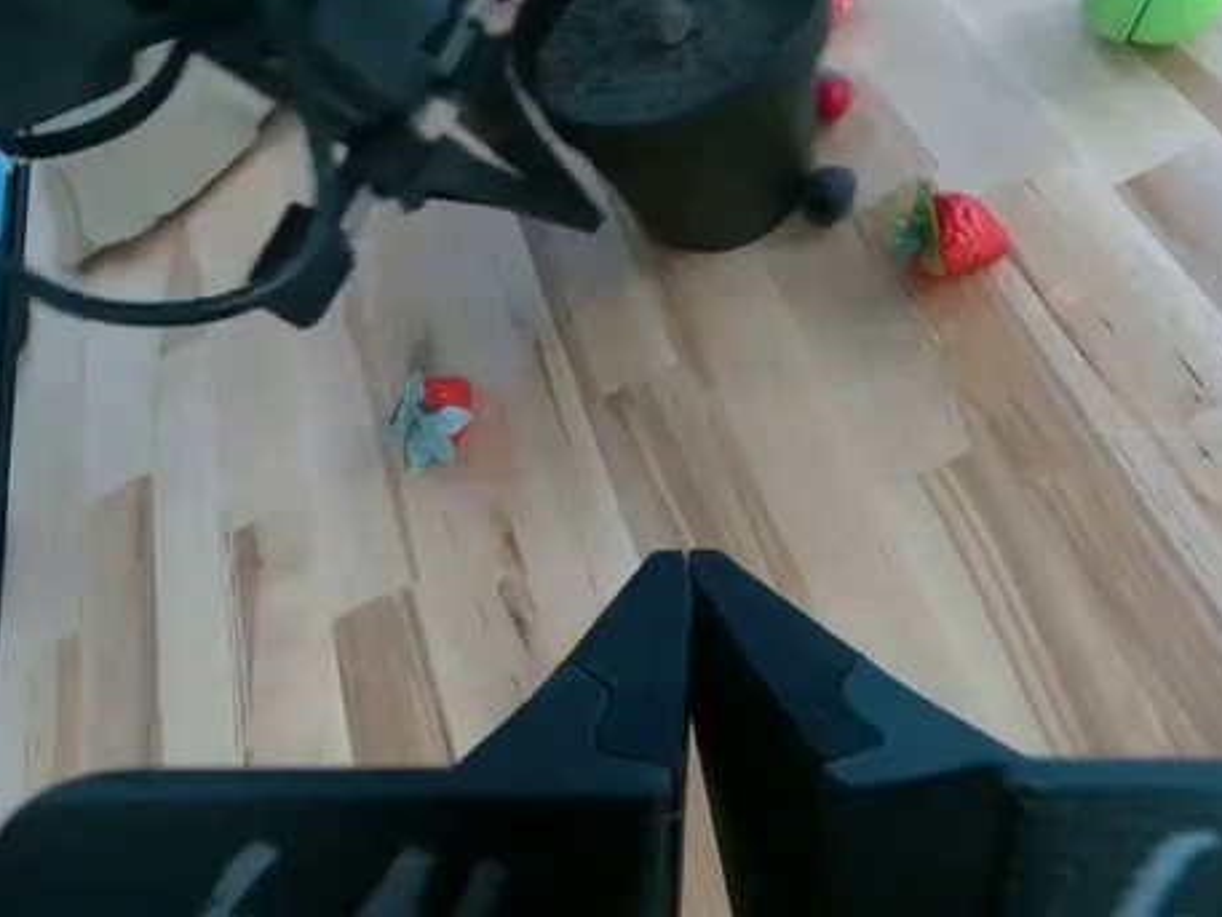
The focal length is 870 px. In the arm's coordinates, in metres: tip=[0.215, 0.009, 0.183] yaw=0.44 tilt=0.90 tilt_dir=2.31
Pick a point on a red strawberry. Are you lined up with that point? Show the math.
Red strawberry: pixel (955, 239)
Going straight down, the gripper lands at: (863, 770)
Offset right in the picture ≈ 0.058 m
Offset up in the picture ≈ 0.174 m
Picture right, in the arm's axes = (cos(yaw), sin(yaw)) = (cos(0.44), sin(0.44)) = (0.905, 0.426)
Picture up, in the arm's axes = (-sin(yaw), cos(yaw)) = (-0.426, 0.905)
Move = offset right × picture right + offset up × picture up = 0.058 × (0.905, 0.426) + 0.174 × (-0.426, 0.905) = (-0.022, 0.182) m
Goal = tip + move = (0.215, 0.009) + (-0.022, 0.182) = (0.193, 0.191) m
Distance to move = √((-0.022)² + 0.182²) = 0.183 m
Lined up (within 0.02 m)? 0.183 ≥ 0.02, so no
